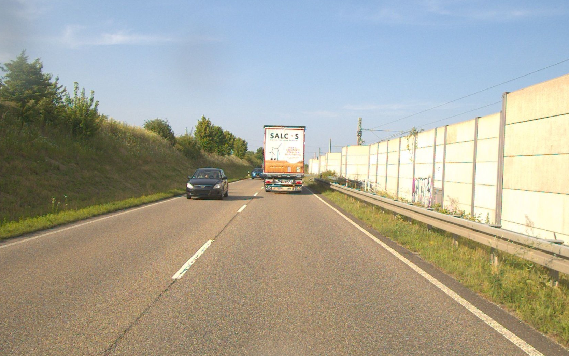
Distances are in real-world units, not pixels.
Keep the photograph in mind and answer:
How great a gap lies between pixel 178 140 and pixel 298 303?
6834cm

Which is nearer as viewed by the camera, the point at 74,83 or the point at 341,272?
the point at 341,272

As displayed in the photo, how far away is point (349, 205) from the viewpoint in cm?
2236

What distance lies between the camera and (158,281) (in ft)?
24.0

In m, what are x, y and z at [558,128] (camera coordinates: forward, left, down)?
(14.82, -7.43, -1.27)

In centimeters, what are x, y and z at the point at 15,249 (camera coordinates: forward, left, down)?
(979, 473, 120)

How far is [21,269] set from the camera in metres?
7.95

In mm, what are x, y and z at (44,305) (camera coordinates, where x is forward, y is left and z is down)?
(5981, 2575, 1301)

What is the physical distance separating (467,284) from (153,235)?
7.22m

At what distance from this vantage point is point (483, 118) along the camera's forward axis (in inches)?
1006

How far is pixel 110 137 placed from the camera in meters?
40.5

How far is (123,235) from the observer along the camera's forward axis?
12.1 meters

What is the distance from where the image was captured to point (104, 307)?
19.6 ft

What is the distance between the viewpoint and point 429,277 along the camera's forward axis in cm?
793

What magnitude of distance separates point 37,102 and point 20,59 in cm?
215

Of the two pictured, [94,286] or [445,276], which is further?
[445,276]

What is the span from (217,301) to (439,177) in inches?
1095

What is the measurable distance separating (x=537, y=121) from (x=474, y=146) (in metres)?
10.8

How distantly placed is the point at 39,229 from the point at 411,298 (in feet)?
30.6

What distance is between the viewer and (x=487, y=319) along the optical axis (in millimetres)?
5632

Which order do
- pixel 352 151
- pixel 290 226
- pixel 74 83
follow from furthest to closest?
pixel 352 151, pixel 74 83, pixel 290 226

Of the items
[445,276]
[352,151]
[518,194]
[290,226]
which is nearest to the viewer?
[445,276]

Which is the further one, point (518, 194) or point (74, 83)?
point (74, 83)
